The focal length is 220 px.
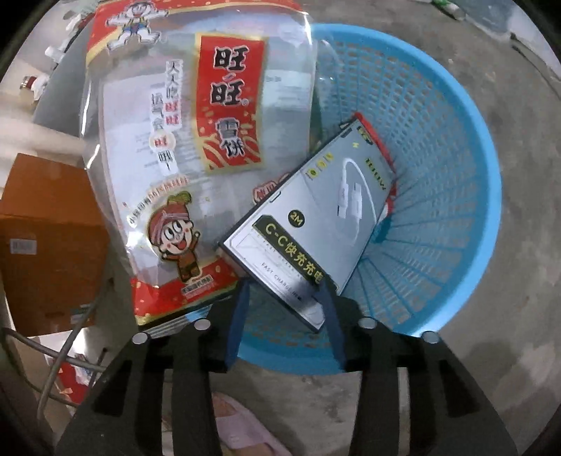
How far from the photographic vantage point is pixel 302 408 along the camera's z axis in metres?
0.30

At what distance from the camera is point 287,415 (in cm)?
31.1

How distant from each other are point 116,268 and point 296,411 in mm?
572

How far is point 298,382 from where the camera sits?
0.31 m

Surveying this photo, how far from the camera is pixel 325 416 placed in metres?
0.29

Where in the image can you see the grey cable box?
[309,225]

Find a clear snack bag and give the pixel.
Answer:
(196, 151)

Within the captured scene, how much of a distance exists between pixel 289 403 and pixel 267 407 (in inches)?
2.14

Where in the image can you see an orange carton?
(46,239)

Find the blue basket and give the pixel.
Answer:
(452, 182)

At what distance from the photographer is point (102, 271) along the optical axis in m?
0.47

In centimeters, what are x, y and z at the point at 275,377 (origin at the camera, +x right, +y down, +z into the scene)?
(-2.2, 25.7, 32.3)

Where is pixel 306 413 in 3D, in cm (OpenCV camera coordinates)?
(3.6, 33.6, 30.0)

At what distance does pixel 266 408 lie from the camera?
326 millimetres

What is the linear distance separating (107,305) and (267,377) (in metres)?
0.54

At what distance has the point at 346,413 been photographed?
277 mm

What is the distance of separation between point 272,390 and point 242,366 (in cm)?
7.2

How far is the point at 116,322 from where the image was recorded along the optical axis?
0.45 metres
